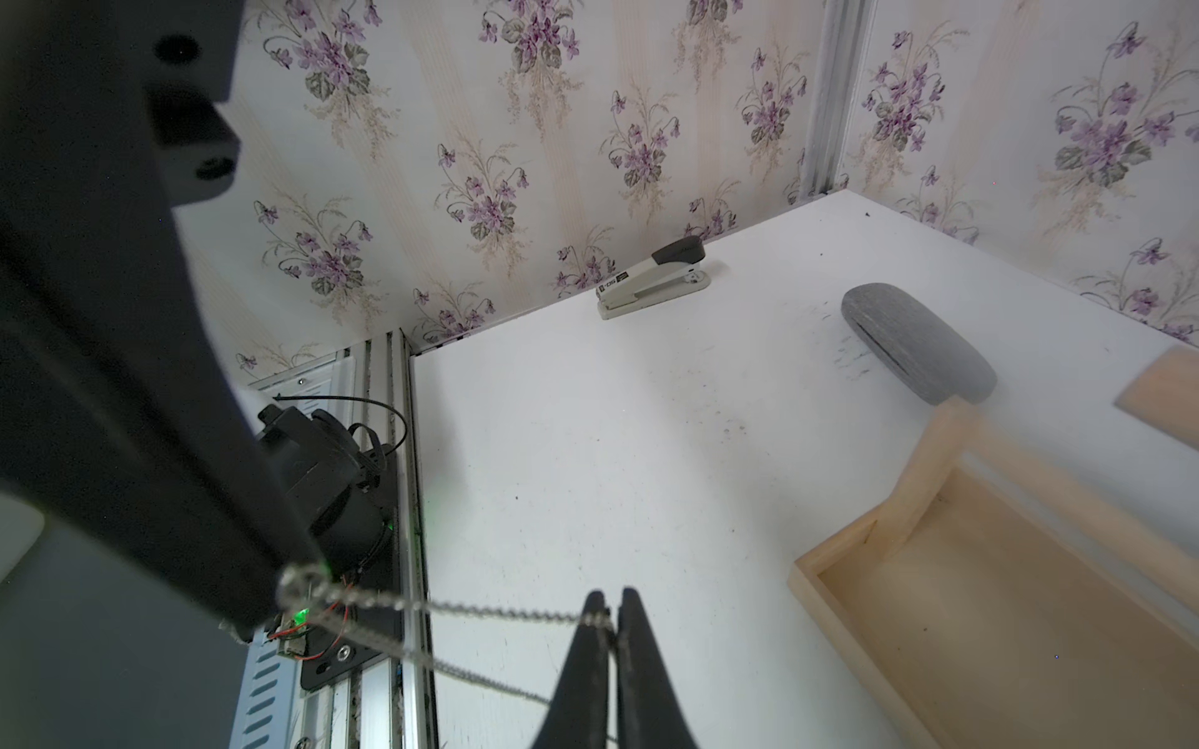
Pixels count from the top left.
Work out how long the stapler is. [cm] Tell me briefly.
I'd put the stapler at 14.3 cm.
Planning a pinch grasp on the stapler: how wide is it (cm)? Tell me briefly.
Around 5.5 cm across.
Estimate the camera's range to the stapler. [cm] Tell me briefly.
It's 54.3 cm away.
